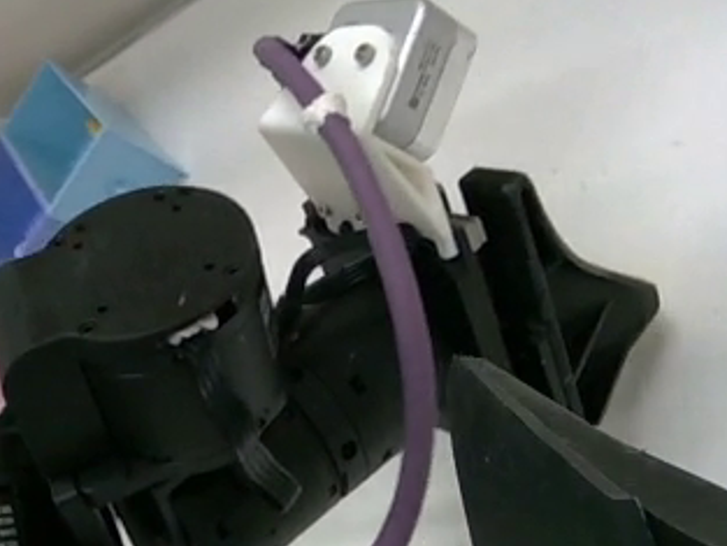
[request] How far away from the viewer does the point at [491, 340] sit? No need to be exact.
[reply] approximately 29 cm
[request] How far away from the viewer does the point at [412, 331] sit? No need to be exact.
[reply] approximately 22 cm
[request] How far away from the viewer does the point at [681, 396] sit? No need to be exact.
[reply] approximately 37 cm
